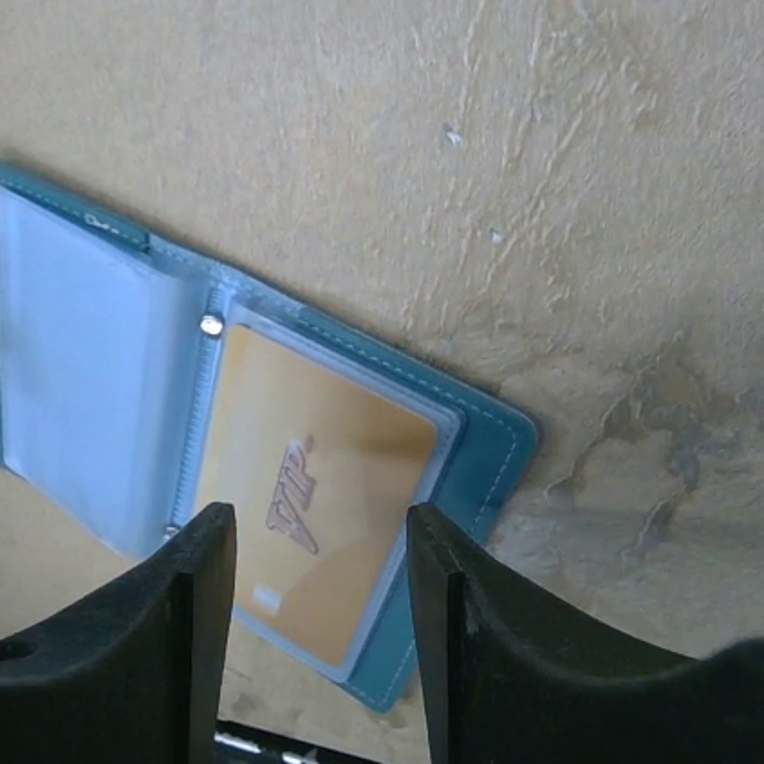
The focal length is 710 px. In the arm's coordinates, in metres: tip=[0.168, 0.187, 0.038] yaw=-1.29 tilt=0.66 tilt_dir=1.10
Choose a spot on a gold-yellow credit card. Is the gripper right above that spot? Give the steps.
Gold-yellow credit card: pixel (324, 515)
Spot straight below the gripper: (370, 471)
Gap right in the image ≈ -0.014 m
Gap up in the image ≈ -0.018 m
Image right, in the arm's axes = (cos(yaw), sin(yaw)) = (cos(-1.29), sin(-1.29)) = (0.277, -0.961)
Image up, in the arm's axes = (-sin(yaw), cos(yaw)) = (0.961, 0.277)
Move = gap right · image right + gap up · image up = -0.014 · (0.277, -0.961) + (-0.018) · (0.961, 0.277) = (-0.021, 0.008) m
Goal = tip + move = (0.168, 0.187) + (-0.021, 0.008) = (0.147, 0.195) m
Distance to move = √((-0.021)² + 0.008²) = 0.022 m
Lined up (within 0.02 m)? 0.022 ≥ 0.02, so no
